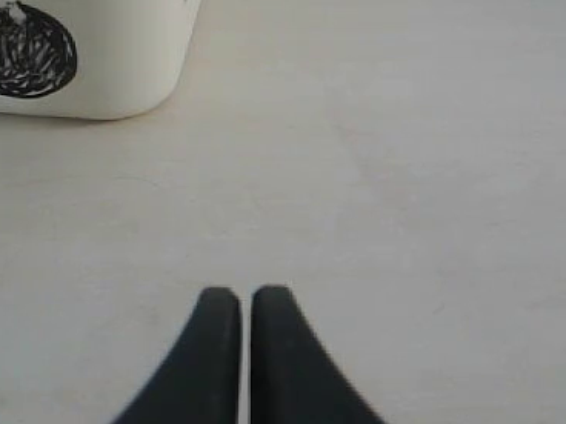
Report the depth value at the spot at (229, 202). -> I'd estimate 41.4 cm.
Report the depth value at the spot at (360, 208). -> I'd estimate 41.8 cm.
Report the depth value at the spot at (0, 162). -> I'd estimate 42.8 cm.
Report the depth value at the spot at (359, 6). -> I'd estimate 60.5 cm.
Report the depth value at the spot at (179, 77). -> I'd estimate 50.6 cm.
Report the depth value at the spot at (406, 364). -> I'd estimate 34.1 cm.
